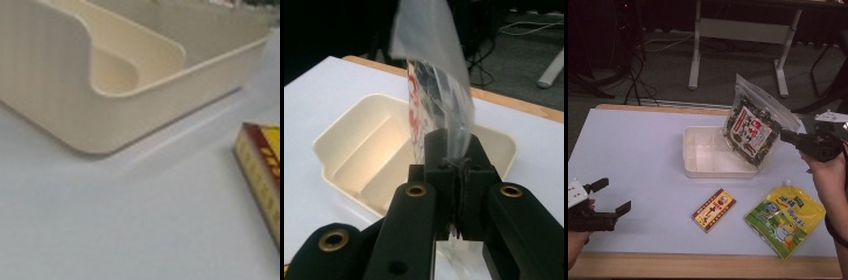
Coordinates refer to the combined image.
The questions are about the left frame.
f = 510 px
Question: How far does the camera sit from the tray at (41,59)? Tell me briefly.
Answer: Close to 30.9 cm.

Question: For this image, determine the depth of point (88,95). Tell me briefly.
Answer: Around 29.8 cm.

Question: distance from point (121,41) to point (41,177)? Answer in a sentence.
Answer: It's about 12.9 cm.

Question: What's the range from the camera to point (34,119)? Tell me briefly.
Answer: Estimated at 34.0 cm.

